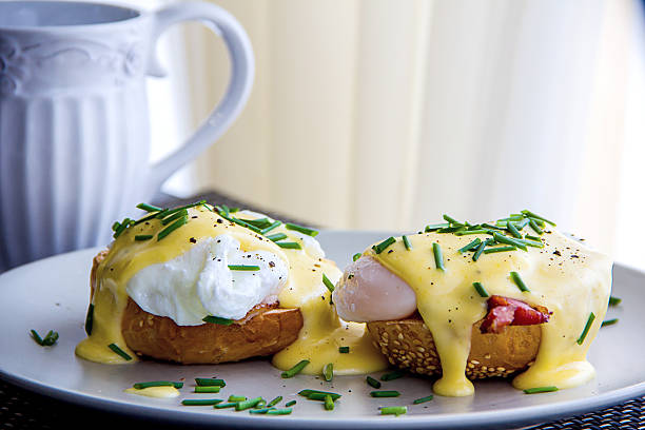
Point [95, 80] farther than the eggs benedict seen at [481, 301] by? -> about 128 mm
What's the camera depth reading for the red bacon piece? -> about 407 mm
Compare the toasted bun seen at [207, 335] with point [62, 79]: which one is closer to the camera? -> the toasted bun seen at [207, 335]
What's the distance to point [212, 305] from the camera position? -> about 422 mm
